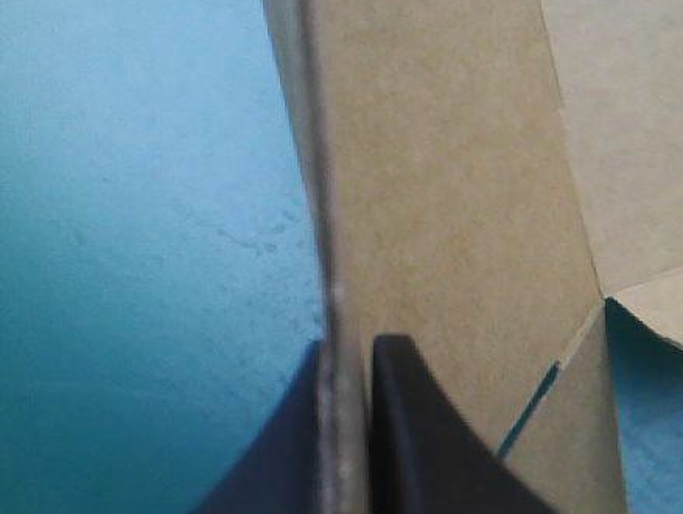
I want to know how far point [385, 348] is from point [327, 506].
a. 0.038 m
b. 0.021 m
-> a.
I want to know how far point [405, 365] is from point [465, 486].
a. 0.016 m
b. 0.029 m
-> b.
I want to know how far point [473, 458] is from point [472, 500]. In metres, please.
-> 0.009 m.
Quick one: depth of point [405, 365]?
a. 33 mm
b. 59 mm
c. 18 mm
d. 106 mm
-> d.
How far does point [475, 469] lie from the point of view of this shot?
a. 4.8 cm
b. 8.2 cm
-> b.
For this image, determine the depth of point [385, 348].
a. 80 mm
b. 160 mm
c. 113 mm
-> c.
